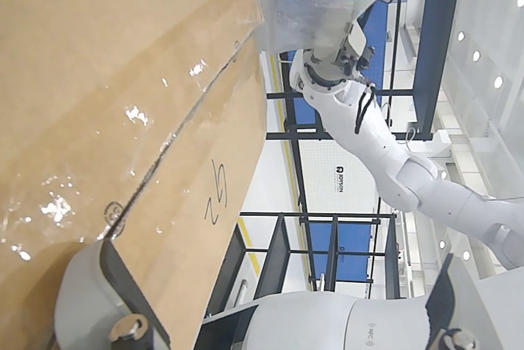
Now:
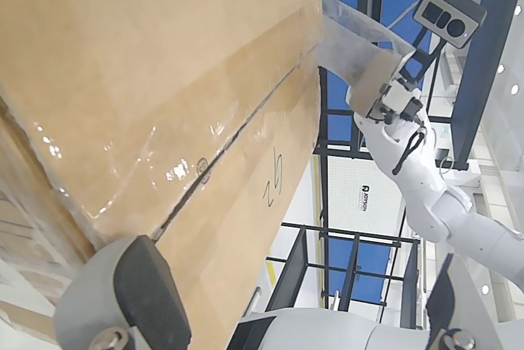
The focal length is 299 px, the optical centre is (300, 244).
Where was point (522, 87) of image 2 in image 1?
[483, 53]
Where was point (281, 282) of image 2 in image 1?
[265, 271]
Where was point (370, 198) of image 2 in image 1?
[345, 178]
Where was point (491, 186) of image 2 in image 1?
[462, 154]
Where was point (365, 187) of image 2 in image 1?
[339, 168]
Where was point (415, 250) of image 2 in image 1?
[392, 224]
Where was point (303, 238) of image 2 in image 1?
[282, 225]
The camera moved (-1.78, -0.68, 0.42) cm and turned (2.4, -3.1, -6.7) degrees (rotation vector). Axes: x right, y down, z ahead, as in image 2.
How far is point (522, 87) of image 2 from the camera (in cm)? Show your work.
Match in image 1: (483, 53)
Lens distortion: too large to triangulate
Estimated depth: about 494.7 cm
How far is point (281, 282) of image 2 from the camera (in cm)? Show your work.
Match in image 1: (265, 271)
Lens distortion: small
With the camera's turn undone = (265, 271) rotated by (-2.4, 3.1, 6.7) degrees = (278, 280)
Parallax in x = 278 - 281 = -3 px, too small to triangulate
Estimated depth: about 153.0 cm
